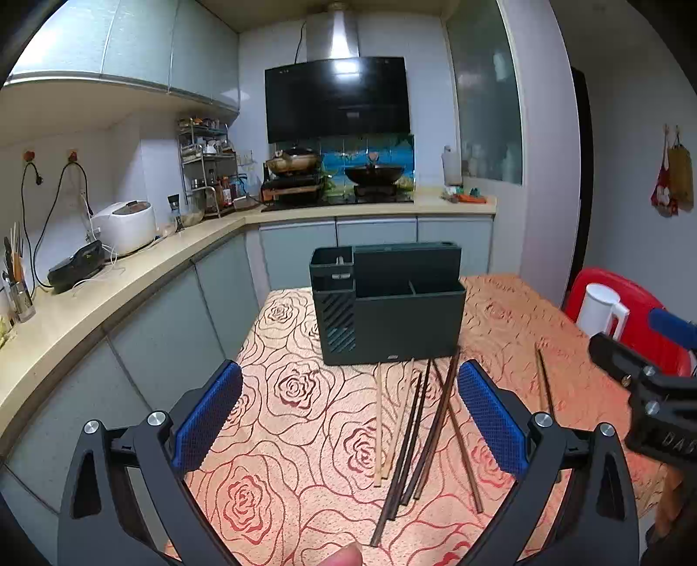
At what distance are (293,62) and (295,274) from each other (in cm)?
138.7

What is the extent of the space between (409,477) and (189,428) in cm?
24.8

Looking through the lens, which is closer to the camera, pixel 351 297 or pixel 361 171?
pixel 351 297

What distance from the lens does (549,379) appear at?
306mm

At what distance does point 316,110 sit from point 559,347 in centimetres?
160.4

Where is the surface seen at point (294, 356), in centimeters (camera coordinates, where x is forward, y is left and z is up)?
(42.6, 8.8, -11.1)

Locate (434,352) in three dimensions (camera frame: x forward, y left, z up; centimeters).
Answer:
(38.9, -13.3, -9.7)

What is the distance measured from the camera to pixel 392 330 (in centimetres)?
37.0

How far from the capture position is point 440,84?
1.288 metres

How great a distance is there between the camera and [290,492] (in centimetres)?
21.3

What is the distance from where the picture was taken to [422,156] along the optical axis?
4.996 ft

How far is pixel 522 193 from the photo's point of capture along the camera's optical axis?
2.754 feet

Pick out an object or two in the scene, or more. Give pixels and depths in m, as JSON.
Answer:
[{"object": "dark green utensil holder", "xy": [388, 305], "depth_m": 0.351}, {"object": "rice cooker", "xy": [126, 227], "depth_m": 0.747}, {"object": "rose-patterned table", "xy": [305, 392], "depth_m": 0.351}, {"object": "kitchen counter", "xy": [131, 270], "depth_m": 0.608}]

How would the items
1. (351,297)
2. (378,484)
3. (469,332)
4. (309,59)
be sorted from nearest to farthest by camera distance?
(378,484) → (351,297) → (469,332) → (309,59)

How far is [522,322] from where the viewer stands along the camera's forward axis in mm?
447

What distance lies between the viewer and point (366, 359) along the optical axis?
1.293 ft

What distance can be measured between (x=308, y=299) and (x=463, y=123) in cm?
149.8

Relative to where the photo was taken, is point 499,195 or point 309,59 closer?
point 499,195
